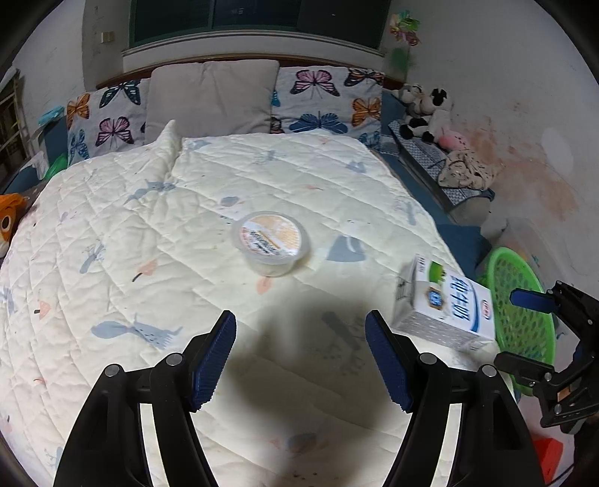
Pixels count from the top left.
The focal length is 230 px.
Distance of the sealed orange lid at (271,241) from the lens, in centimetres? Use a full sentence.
The distance from the camera to the sealed orange lid at (271,241) is 20.5 centimetres.

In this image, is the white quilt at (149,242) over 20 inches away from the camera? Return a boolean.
False

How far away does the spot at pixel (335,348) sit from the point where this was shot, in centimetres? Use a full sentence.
The range from the camera to the spot at pixel (335,348) is 18.0 centimetres.

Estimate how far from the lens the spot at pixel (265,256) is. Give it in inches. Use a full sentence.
Looking through the camera, the spot at pixel (265,256) is about 7.6 inches away.

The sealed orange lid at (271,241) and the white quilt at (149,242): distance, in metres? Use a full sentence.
From the sealed orange lid at (271,241) to the white quilt at (149,242) it is 0.141 metres.

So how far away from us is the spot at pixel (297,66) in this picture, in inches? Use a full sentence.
Relative to the camera, the spot at pixel (297,66) sits at a depth of 30.8 inches.

